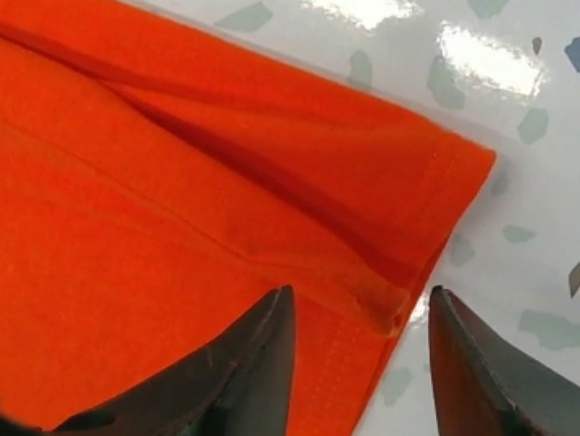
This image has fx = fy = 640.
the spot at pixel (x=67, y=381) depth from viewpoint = 249 mm.
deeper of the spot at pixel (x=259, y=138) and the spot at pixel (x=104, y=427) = The spot at pixel (x=259, y=138).
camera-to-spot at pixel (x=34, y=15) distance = 212 mm.
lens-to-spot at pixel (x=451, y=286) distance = 217 mm.
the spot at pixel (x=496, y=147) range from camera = 203 mm.
